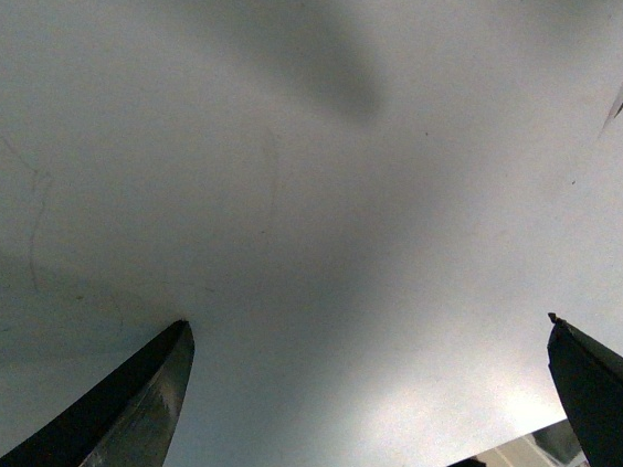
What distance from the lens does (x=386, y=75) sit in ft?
0.308

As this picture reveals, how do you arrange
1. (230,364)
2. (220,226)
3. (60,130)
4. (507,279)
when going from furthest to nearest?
(507,279), (230,364), (220,226), (60,130)

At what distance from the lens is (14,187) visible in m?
0.069

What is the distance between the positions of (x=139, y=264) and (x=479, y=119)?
9.2 cm

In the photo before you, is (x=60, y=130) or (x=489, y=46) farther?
(x=489, y=46)

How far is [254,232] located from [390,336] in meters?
0.080

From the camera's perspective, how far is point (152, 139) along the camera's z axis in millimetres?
76

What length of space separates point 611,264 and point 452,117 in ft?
0.649

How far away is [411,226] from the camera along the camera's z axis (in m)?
0.127

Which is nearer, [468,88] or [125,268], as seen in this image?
[125,268]

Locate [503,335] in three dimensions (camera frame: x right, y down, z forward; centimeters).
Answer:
(9.5, 5.0, 21.6)

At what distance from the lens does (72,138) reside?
6.9cm

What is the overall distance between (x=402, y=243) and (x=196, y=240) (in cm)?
6.3

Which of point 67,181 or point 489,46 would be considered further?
point 489,46

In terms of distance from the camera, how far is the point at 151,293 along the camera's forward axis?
0.304 feet

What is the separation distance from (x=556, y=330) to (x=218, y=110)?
0.087 m

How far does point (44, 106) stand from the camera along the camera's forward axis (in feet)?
0.213

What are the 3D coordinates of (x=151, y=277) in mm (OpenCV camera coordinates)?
(-33, 9, 91)

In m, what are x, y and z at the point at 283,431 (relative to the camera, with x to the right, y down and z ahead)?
(-0.010, 0.068, 0.152)

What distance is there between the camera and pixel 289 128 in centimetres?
8.9

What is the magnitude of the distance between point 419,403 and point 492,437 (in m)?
0.165

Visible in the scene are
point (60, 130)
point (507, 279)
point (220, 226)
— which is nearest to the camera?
point (60, 130)

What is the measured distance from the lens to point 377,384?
172 mm
